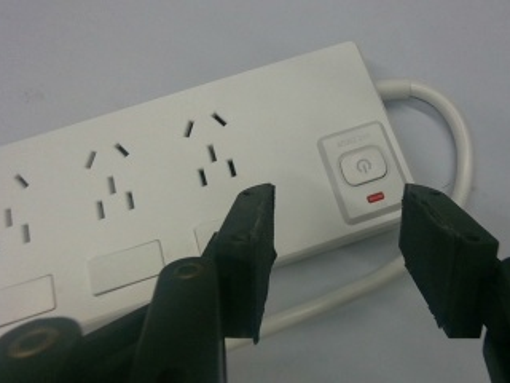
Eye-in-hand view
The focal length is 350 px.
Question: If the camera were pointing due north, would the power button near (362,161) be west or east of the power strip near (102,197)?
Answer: east

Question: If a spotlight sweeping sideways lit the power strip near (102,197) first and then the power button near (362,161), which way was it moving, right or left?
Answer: right

